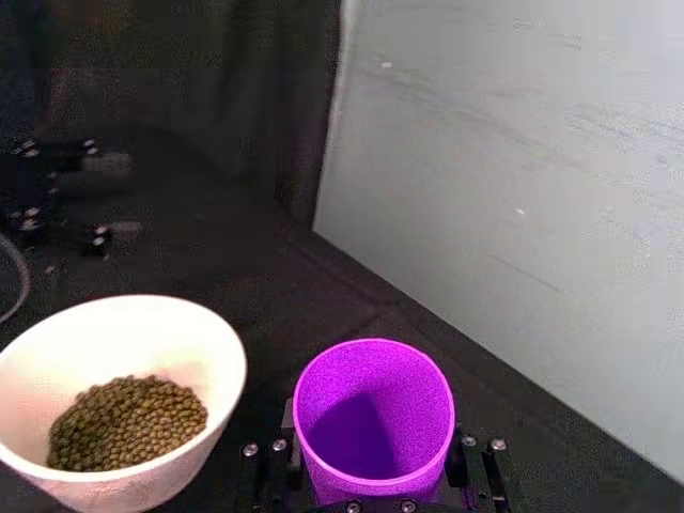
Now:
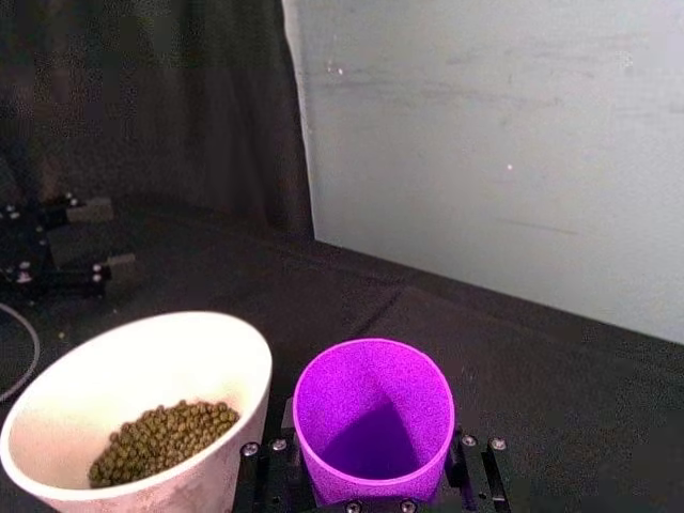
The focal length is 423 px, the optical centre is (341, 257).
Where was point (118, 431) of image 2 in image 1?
[85, 392]
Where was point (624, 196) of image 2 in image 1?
[616, 273]
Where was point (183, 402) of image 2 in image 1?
[152, 377]
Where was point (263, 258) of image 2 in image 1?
[261, 238]
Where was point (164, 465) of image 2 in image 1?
[121, 438]
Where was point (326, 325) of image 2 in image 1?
[303, 329]
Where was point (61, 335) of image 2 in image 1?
[49, 269]
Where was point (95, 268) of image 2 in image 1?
[98, 231]
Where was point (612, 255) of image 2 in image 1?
[587, 323]
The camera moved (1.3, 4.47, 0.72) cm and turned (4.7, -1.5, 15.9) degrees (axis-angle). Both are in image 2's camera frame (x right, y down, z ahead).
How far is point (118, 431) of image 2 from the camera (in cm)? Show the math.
Same point in image 1: (85, 392)
Lens distortion: small
With the camera's turn undone = (85, 392) rotated by (-4.7, 1.5, -15.9) degrees = (143, 495)
Parallax in y = 495 − 431 = 64 px
Pixels from centre = 495 − 257 = 238 px
Depth = (focal length × move down − pixels from centre × move ahead) ÷ parallax = (423 × 4.47 − 238 × 0.72) ÷ 64 = (1890.81 − 171.36) ÷ 64 = 1719.45 ÷ 64 = 26.9 cm
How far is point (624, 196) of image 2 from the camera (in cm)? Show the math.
Same point in image 1: (616, 273)
Lens distortion: small
With the camera's turn undone = (616, 273) rotated by (-4.7, 1.5, -15.9) degrees = (630, 229)
Parallax in y = 229 − 196 = 33 px
Pixels from centre = 229 − 257 = -28 px
Depth = (focal length × move down − pixels from centre × move ahead) ÷ parallax = (423 × 4.47 − (-28) × 0.72) ÷ 33 = (1890.81 − (-20.16)) ÷ 33 = 1910.97 ÷ 33 = 57.9 cm
